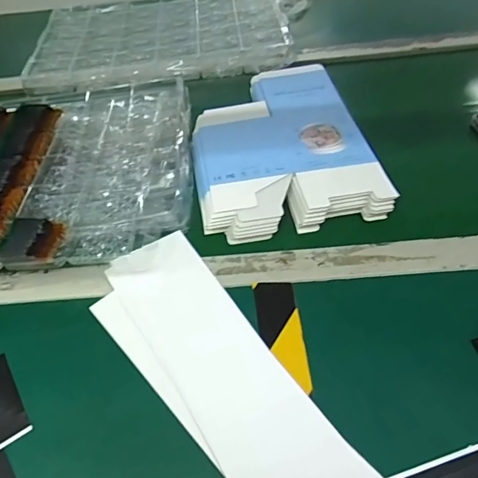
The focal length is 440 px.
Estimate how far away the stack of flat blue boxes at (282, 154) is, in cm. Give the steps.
Edge pixels: (201, 221), (396, 189)
Real span ≈ 25.8 cm
Span in pixels = sqrt((396 - 201)^2 + (221 - 189)^2) = 198 px
Distance from the camera = focal length * real span / span in pixels = 440 * 25.8 / 198 = 57.3 cm
